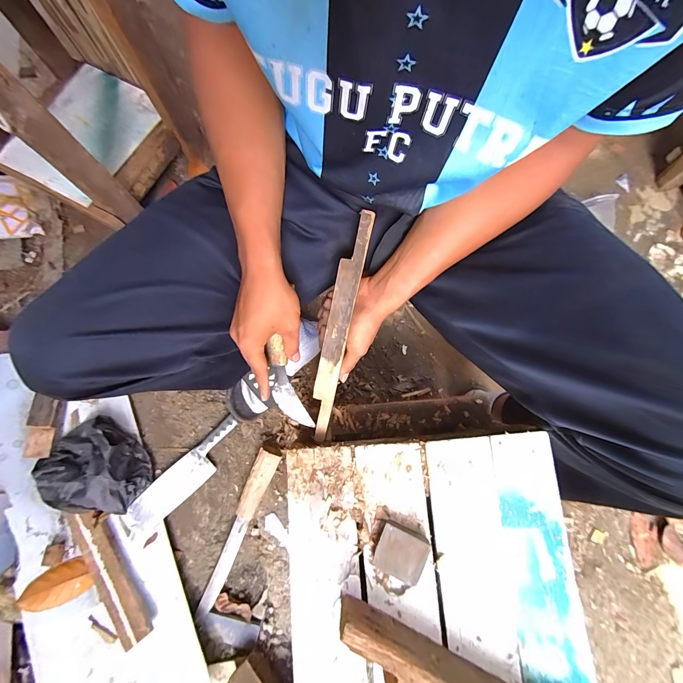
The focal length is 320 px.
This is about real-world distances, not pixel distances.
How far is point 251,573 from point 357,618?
0.508 metres

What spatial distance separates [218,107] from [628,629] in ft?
3.721

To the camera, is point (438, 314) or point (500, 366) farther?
point (438, 314)

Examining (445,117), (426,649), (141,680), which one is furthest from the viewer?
(141,680)

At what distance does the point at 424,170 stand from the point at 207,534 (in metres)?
0.803

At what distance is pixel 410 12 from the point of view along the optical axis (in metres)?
0.205

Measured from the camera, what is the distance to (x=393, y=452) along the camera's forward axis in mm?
403

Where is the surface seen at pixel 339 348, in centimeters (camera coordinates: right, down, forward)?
(-0.2, 0.8, 40.7)

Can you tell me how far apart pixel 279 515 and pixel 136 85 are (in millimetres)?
1192

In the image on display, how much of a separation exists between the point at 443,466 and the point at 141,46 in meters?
0.964

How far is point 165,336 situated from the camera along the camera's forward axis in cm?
36.5

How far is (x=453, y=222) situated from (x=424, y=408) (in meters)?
0.275

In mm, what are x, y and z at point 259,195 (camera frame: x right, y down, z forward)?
(-86, -155, 336)

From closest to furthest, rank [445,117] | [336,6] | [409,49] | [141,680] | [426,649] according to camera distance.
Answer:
[336,6] < [409,49] < [445,117] < [426,649] < [141,680]

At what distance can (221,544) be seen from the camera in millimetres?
697

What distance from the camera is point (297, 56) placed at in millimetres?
236

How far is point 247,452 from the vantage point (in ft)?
2.406

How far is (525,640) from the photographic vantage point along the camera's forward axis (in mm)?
376

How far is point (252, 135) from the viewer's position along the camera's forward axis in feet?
1.060

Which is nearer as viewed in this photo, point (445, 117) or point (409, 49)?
point (409, 49)

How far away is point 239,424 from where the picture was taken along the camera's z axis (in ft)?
2.460

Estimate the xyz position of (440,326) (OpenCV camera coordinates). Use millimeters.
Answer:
(130, -20, 416)

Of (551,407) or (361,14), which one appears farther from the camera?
(551,407)
